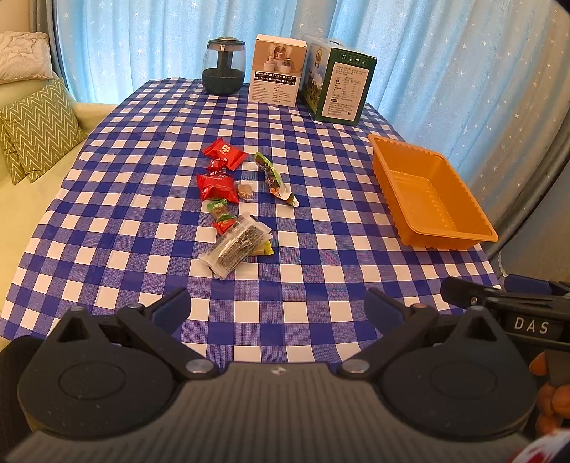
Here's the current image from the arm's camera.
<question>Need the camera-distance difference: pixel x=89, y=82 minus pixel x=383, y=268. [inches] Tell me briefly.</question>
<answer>24.6 in farther.</answer>
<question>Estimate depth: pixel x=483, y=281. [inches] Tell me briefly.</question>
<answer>About 14.4 in from the camera.</answer>
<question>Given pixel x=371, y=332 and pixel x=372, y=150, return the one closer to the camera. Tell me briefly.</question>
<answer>Pixel x=371, y=332 is closest.</answer>
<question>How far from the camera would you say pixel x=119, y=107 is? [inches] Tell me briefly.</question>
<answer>Approximately 22.5 in.</answer>
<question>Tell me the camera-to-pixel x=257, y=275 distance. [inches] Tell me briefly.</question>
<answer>Roughly 12.7 in.</answer>
